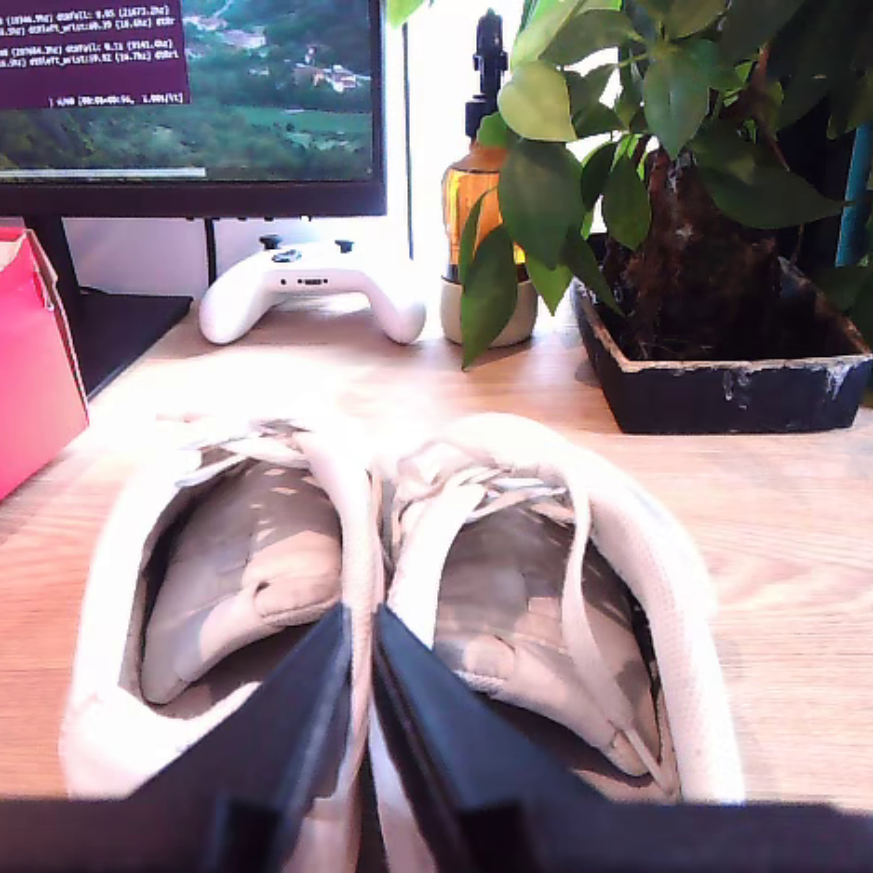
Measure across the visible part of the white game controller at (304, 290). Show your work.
Real size ≈ 14.3 cm
Edges: (207, 290), (421, 290)
Size in pixels = 421 − 207 = 214 px
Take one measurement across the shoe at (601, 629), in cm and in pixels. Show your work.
Real size ≈ 11.2 cm
Edges: (411, 453), (738, 755)
Size in pixels = √((738 − 411)² + (755 − 453)²) = 445 px
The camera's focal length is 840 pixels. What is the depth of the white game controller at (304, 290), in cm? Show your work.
Depth = focal length × real size ÷ size in pixels = 840 × 14.3 ÷ 214 = 56.1 cm
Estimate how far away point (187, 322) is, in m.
0.613
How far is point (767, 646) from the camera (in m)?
0.303
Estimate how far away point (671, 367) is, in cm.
40.4
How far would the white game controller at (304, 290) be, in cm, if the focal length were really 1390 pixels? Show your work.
Depth = focal length × real size ÷ size in pixels = 1390 × 14.3 ÷ 214 = 92.9 cm
